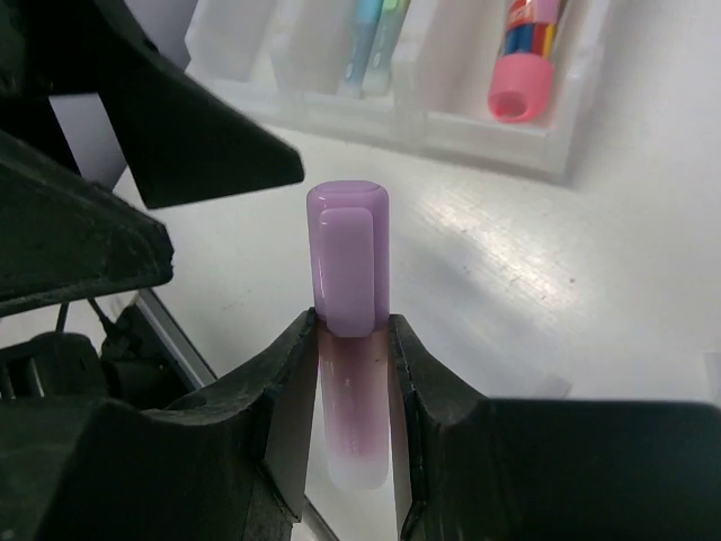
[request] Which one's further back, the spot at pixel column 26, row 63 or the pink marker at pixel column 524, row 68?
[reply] The pink marker at pixel column 524, row 68.
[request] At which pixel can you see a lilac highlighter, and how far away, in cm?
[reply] column 350, row 254, 12 cm
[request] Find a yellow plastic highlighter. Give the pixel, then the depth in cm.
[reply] The camera can't see the yellow plastic highlighter from here.
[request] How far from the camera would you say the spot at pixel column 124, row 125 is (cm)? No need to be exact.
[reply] 18 cm.
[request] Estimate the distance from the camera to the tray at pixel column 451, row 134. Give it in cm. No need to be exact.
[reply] 33 cm.
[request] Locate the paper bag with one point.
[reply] I don't see the paper bag anywhere in the frame.
